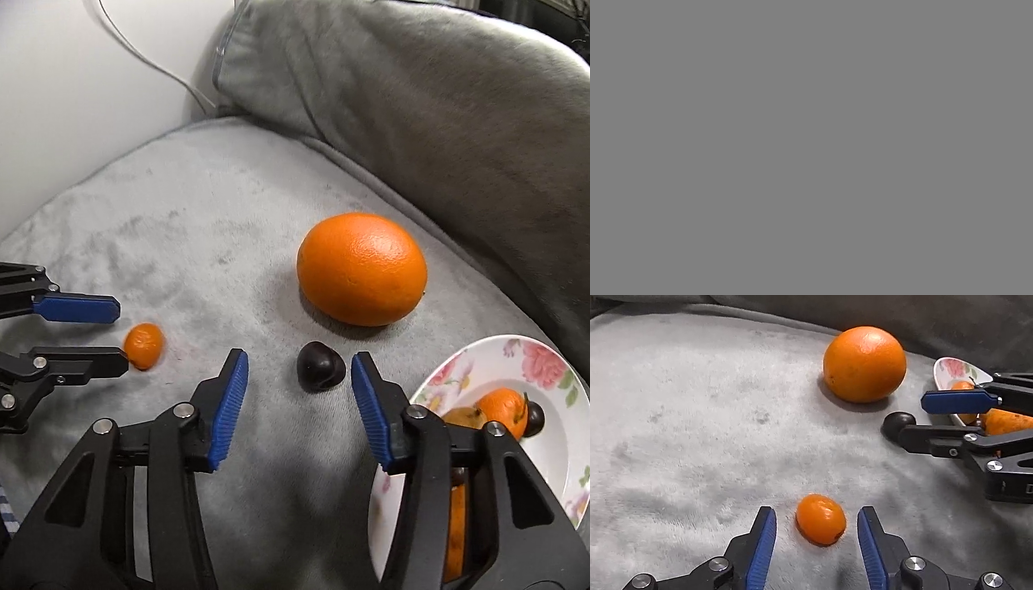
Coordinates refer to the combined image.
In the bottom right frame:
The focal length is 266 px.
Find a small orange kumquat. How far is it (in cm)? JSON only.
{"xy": [821, 518], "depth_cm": 13.1}
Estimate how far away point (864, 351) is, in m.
0.188
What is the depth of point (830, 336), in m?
0.298
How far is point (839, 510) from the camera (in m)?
0.136
